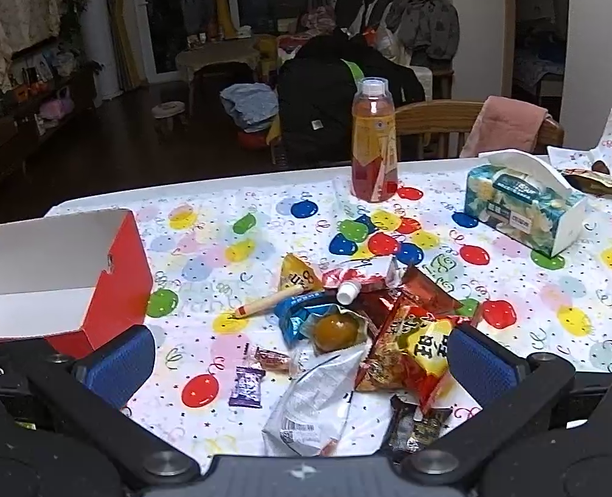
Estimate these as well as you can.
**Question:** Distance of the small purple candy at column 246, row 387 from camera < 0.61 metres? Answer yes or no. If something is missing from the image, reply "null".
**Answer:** Yes.

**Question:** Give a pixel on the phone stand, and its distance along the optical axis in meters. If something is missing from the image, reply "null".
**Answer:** null

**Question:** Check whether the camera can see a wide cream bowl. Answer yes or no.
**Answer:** No.

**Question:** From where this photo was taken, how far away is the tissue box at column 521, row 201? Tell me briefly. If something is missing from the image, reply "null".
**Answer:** 0.540 metres, roughly.

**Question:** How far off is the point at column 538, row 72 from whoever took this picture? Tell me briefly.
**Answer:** Around 3.041 metres.

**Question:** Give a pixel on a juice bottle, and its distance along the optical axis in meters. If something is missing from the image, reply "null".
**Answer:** column 375, row 149, 0.644 metres

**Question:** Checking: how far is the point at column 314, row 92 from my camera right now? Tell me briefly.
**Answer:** Approximately 1.981 metres.

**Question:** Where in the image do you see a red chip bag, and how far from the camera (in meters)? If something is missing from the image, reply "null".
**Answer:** column 413, row 340, 0.368 metres

